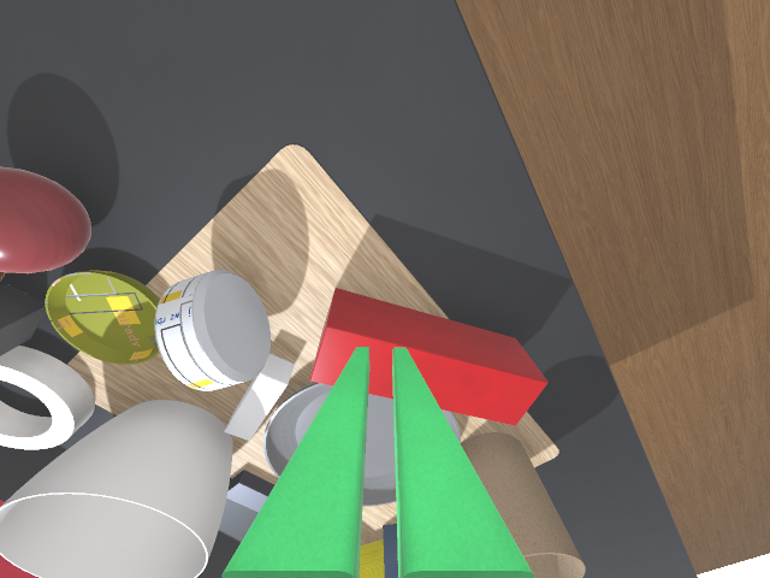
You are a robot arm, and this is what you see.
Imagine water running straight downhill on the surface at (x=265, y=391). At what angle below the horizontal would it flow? 0°
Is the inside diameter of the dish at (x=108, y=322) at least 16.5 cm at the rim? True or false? false
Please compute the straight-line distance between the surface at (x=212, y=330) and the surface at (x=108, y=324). 15.5 cm
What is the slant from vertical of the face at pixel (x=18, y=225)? 41°
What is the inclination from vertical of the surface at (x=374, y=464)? 90°
